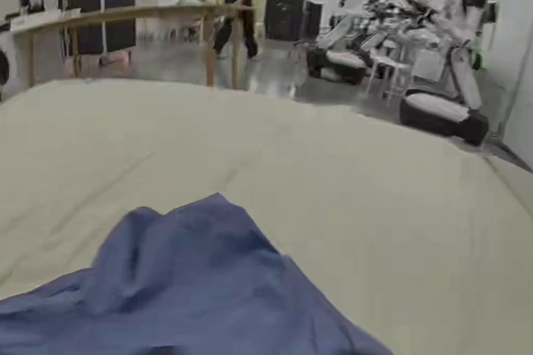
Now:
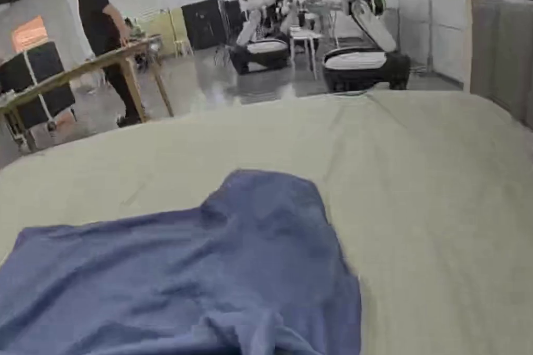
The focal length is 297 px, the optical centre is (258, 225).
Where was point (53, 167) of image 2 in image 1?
[101, 101]
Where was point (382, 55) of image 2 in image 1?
[466, 111]
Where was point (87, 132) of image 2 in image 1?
[140, 77]
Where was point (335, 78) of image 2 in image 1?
[406, 115]
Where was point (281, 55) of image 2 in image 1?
[357, 72]
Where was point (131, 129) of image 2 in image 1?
[208, 90]
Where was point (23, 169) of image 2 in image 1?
[60, 94]
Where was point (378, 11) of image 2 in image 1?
[475, 66]
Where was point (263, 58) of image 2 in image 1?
[339, 69]
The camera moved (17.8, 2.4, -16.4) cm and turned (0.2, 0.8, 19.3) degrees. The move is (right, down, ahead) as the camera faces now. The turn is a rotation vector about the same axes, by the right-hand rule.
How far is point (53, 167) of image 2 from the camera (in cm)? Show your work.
In image 1: (101, 101)
Lens distortion: too large to triangulate
Depth: about 86.3 cm
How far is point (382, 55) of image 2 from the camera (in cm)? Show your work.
In image 1: (466, 111)
Lens distortion: too large to triangulate
Depth: about 191.9 cm
